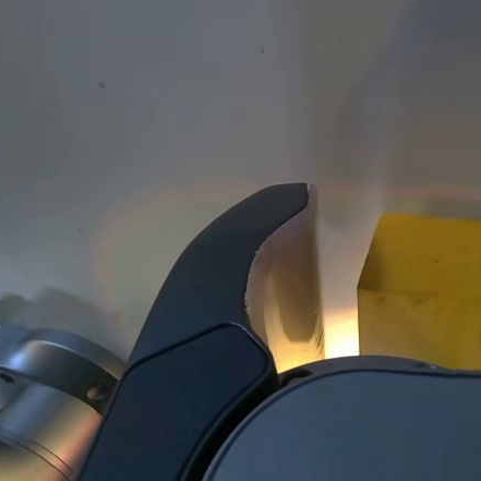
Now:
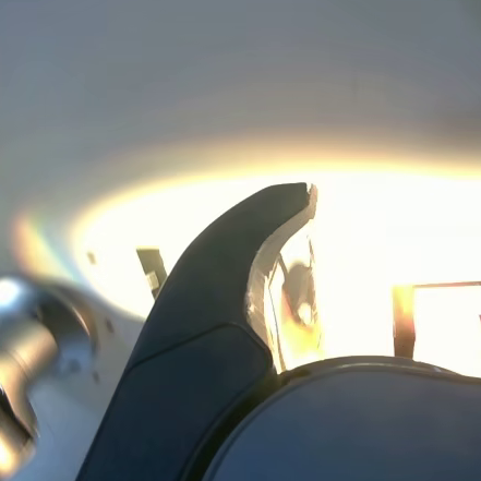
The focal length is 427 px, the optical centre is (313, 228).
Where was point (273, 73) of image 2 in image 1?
out of view
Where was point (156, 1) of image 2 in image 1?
[412, 92]
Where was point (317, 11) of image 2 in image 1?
out of view
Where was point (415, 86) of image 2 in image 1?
out of view
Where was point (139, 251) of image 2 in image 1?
hidden
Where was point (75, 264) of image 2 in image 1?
hidden
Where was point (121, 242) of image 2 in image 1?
hidden
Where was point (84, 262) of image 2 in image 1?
hidden
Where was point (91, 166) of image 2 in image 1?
hidden
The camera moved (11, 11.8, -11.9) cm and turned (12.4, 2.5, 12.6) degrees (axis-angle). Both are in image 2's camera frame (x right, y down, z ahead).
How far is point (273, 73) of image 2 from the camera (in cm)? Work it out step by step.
In image 1: out of view, so can't triangulate
Depth ~ 25.9 cm
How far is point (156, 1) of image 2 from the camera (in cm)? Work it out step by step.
In image 1: (412, 92)
Lens distortion: small
Corrected for the turn = (412, 92) rotated by (-12.4, -2.5, -12.6) degrees = (368, 174)
Shift in x = 368 - 156 = 212 px
Pixels from centre = 368 - 313 = 55 px
Depth = (focal length * move right - pixels from centre * move ahead) / shift = (427 * 11 - 55 * (-11.9)) / 212 = (4697 - (-654.5)) / 212 = 5351.5 / 212 = 25.2 cm
